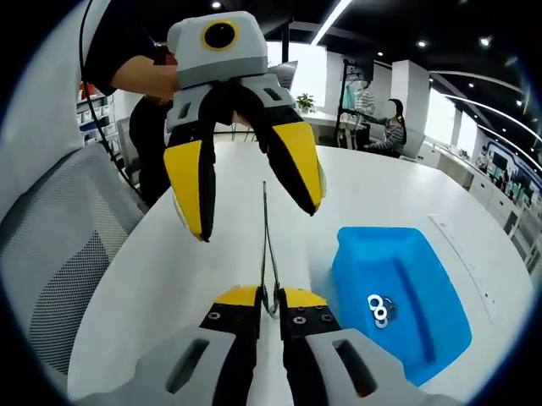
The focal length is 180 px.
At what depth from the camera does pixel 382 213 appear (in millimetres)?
289

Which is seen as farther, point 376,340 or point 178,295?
point 178,295

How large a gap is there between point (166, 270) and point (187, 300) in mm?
52

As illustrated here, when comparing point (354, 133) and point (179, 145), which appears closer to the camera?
point (179, 145)

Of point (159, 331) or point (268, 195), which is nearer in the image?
point (159, 331)

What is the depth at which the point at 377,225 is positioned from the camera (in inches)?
10.26

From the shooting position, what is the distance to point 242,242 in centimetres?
22.4

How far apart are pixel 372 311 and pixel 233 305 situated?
0.14 m

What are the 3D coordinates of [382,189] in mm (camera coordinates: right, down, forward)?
(268, -42, 376)

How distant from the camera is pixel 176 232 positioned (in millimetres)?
230

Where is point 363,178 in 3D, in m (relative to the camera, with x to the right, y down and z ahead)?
(0.235, -0.070, 0.414)

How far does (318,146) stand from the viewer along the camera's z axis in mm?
647

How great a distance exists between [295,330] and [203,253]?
170 millimetres

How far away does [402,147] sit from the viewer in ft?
5.06

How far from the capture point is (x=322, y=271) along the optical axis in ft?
0.62

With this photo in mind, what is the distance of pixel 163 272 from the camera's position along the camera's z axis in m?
0.17

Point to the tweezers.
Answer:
(265, 245)
